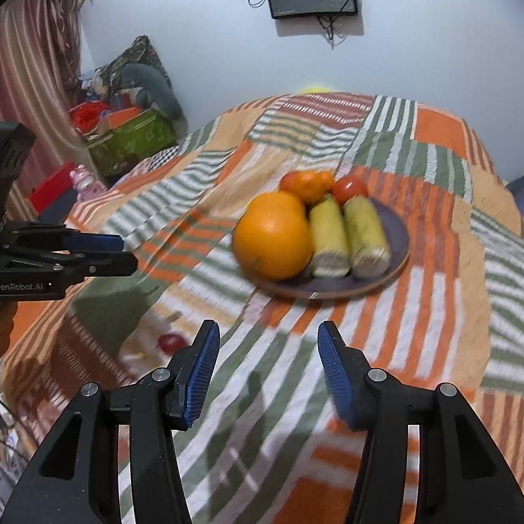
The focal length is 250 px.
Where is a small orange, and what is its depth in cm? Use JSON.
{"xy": [273, 246], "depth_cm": 18.8}
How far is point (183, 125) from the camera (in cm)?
141.5
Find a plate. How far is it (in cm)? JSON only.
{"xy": [306, 286], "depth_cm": 21.3}
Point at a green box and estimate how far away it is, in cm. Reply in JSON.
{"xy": [147, 133], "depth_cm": 125.1}
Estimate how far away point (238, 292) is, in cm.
24.2
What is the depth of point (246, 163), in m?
0.395
